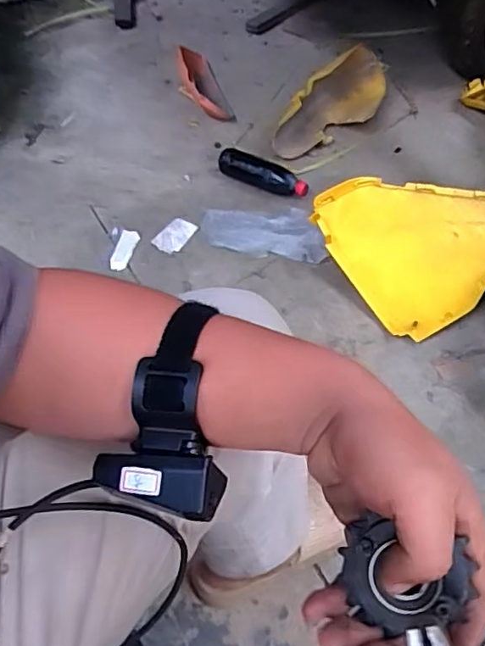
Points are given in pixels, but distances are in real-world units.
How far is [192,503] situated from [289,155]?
1.125 m

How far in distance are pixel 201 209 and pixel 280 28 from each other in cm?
73.8

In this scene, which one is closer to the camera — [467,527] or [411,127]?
[467,527]

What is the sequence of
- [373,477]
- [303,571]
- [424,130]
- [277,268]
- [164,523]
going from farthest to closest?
1. [424,130]
2. [277,268]
3. [303,571]
4. [164,523]
5. [373,477]

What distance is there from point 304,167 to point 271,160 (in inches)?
3.12

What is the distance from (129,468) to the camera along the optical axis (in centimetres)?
31.5

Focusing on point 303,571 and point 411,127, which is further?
point 411,127

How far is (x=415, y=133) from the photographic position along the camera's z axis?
1333mm

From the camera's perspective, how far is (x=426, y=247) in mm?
1012

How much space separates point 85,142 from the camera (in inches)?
55.88

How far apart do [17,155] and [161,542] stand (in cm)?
129.2

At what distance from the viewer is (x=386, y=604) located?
0.247 metres

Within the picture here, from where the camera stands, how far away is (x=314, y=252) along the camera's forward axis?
3.653ft

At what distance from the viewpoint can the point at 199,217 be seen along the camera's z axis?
1.239 m

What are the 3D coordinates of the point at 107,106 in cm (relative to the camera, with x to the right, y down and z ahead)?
(-36.3, -60.1, 160.5)

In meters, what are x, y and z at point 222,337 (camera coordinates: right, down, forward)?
(-0.010, 0.009, 0.320)

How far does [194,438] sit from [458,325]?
756 mm

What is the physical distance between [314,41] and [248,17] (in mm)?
210

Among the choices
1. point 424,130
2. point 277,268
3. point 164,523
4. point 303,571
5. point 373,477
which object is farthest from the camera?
point 424,130

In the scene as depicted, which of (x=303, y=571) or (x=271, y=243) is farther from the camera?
(x=271, y=243)

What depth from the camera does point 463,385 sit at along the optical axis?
899 mm

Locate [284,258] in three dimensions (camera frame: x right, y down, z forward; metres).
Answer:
(0.093, -0.133, 1.141)

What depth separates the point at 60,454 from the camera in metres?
0.377
